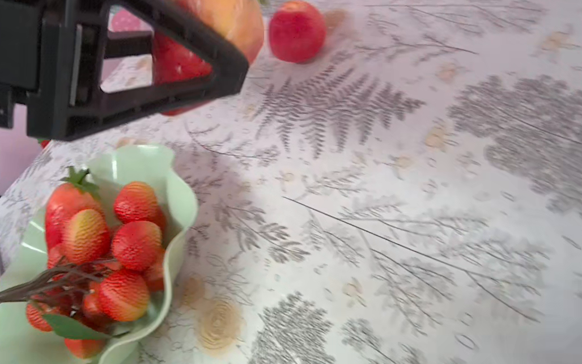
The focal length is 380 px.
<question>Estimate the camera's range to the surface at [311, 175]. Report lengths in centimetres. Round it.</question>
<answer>33</answer>
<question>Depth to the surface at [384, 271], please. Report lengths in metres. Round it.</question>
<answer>0.27</answer>
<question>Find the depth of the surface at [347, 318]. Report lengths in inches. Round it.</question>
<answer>10</answer>
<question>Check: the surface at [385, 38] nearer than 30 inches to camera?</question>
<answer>Yes.</answer>
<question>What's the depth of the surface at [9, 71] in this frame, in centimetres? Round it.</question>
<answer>10</answer>
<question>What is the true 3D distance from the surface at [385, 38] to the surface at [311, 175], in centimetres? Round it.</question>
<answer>15</answer>
